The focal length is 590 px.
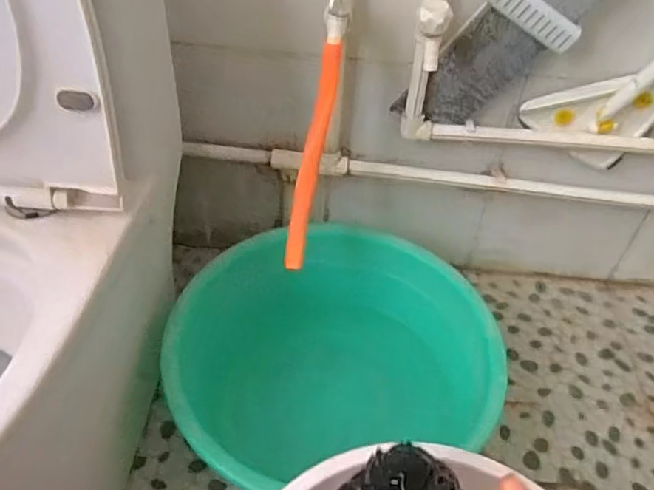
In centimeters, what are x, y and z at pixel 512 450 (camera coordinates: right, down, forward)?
(29.5, 32.7, 93.4)

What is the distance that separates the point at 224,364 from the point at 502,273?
1.993 feet

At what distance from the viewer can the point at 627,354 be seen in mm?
1077

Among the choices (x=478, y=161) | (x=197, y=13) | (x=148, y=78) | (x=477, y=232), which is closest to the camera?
(x=148, y=78)

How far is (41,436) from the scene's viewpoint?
25.32 inches

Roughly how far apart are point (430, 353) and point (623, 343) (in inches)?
16.00

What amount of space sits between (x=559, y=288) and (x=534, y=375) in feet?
0.743

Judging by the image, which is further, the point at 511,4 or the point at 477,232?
the point at 477,232

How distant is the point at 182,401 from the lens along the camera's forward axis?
2.523 feet

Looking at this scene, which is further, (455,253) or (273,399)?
(455,253)

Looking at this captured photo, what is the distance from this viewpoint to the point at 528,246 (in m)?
1.163

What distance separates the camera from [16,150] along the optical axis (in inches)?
28.86

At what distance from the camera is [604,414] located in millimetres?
991

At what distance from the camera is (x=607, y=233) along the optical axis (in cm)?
113.6

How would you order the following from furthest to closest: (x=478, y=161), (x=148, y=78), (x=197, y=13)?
1. (x=478, y=161)
2. (x=197, y=13)
3. (x=148, y=78)

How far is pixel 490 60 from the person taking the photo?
0.870 metres

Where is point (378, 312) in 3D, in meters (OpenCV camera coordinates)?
(0.086, 0.112, 0.983)

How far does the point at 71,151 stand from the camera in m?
0.756

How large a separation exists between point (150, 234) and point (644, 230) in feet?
2.965

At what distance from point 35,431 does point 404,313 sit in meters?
0.556

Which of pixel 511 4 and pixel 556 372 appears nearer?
pixel 511 4

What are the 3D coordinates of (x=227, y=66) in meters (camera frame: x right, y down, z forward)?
(-0.160, -0.286, 0.953)

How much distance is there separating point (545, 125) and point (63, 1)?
0.715 metres
